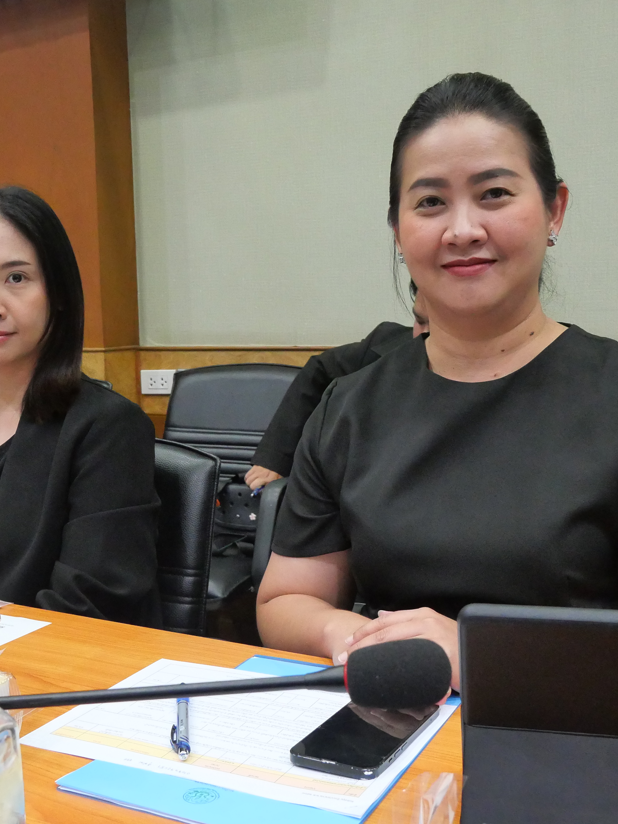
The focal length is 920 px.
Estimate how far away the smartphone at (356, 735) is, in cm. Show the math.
Opposite edges: (291, 760), (439, 706)
Actual span parallel to the image plane ~ 12.7 cm
Span in pixels = sqrt((439 - 291)**2 + (760 - 706)**2) = 158 px
Distance = focal length * actual span / span in pixels = 920 * 12.7 / 158 = 73.9 cm
